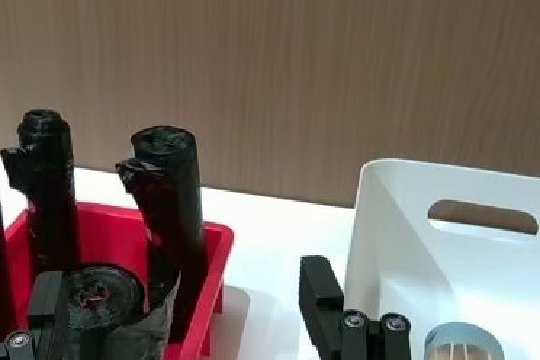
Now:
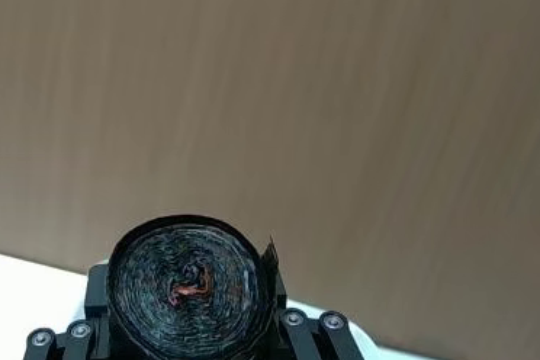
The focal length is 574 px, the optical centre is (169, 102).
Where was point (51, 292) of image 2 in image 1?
[303, 219]
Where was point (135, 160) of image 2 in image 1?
[367, 92]
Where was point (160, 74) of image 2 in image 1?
[383, 11]
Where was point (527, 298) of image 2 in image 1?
out of view
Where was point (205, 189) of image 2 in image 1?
[435, 110]
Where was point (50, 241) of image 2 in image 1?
[294, 178]
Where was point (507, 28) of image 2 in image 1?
out of view
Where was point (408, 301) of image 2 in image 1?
out of view
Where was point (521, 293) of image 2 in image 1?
out of view
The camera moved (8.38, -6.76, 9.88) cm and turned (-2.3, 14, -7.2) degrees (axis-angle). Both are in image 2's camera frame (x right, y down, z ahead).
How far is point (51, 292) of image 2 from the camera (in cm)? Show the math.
Same point in image 1: (303, 219)
Lens distortion: small
Without the rotation = (303, 219) rotated by (2.3, -14, 7.2) degrees = (147, 199)
Disparity in x = 147 - 51 = 96 px
Pixels from centre = 147 - 169 = -22 px
Depth = (focal length × move right - pixels from centre × move ahead) / disparity = (574 × 8.38 - (-22) × 9.88) / 96 = (4810.12 - (-217.36)) / 96 = 5027.48 / 96 = 52.4 cm
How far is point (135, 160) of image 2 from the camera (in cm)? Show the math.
Same point in image 1: (367, 92)
Lens distortion: small
Without the rotation = (367, 92) rotated by (2.3, -14, 7.2) degrees = (221, 85)
Disparity in x = 221 - 135 = 86 px
Pixels from centre = 221 - 169 = 52 px
Depth = (focal length × move right - pixels from centre × move ahead) / disparity = (574 × 8.38 - 52 × 9.88) / 86 = (4810.12 - 513.76) / 86 = 4296.36 / 86 = 50.0 cm
